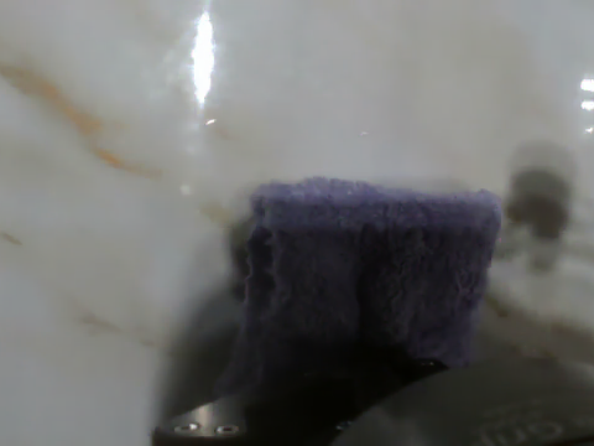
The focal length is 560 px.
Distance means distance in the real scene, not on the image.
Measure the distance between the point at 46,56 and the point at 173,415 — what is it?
14.6 centimetres

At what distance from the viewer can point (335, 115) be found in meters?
0.217

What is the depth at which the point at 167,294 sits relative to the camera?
0.219 metres

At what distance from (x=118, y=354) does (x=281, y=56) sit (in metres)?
0.132

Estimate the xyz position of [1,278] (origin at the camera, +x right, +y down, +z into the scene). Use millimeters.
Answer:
(-112, 21, 211)

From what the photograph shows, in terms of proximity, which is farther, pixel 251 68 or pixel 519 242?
pixel 519 242

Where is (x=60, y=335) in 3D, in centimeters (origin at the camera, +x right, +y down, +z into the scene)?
(-9.2, 4.4, 21.6)

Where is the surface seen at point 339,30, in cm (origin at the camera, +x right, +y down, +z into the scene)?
(1.6, -7.3, 21.3)

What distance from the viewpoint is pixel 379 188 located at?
0.223m

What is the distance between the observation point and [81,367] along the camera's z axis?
219 millimetres

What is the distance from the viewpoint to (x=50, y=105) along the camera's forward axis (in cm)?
20.5

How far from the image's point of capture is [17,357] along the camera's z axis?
0.706ft

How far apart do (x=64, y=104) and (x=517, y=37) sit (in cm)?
17.5

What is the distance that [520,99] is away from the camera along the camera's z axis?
0.739 feet

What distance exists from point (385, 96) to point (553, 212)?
0.085 metres

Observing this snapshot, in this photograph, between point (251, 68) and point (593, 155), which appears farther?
point (593, 155)

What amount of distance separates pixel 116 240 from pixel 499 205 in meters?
0.153

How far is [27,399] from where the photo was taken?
0.218 meters

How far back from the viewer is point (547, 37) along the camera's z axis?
22.3 cm

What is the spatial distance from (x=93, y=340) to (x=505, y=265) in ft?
0.554
